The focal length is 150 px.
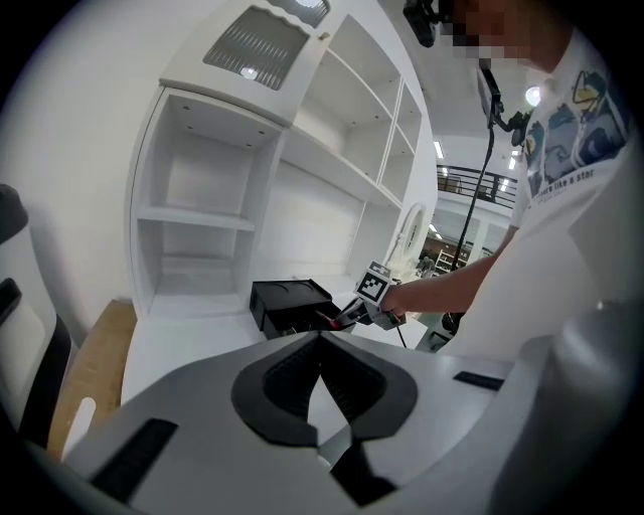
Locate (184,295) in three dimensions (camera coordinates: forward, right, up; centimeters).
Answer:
(35.7, -39.8, -10.8)

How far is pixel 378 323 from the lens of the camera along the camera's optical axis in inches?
13.54

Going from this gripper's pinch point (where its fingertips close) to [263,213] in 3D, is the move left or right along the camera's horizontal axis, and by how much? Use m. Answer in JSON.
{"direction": "left", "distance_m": 0.139}

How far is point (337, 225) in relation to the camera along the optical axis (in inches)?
32.51

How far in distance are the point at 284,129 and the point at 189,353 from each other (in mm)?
529

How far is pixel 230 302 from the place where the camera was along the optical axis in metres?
0.414

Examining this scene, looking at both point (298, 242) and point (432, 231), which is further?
point (432, 231)

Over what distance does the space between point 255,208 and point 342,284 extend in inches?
24.26

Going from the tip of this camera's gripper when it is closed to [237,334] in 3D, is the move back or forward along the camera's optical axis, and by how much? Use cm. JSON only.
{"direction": "forward", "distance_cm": 21.6}

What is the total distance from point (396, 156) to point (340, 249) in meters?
0.654

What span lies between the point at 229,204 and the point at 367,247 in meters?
0.751

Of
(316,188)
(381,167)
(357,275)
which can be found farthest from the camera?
(357,275)

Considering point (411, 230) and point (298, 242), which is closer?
point (298, 242)

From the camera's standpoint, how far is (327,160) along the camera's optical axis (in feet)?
1.416

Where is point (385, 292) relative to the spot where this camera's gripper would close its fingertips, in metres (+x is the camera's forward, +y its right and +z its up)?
(0.202, 0.138, -0.020)

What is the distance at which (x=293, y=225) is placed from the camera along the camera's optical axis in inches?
26.15

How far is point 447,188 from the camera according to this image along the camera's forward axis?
3.230 m

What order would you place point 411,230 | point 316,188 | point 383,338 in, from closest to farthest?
point 383,338 < point 316,188 < point 411,230

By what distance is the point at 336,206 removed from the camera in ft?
2.532

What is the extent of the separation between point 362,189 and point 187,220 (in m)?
0.650

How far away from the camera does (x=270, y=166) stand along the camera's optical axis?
309mm

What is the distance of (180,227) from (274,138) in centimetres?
40.4

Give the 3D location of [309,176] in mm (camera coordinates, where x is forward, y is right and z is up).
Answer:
(618, -43, 361)

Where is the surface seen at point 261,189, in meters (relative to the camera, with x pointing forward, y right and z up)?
(0.339, -0.141, 0.169)

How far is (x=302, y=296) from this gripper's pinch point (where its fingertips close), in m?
0.375

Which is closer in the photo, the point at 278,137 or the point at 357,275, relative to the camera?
the point at 278,137

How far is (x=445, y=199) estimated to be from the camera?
313.2 centimetres
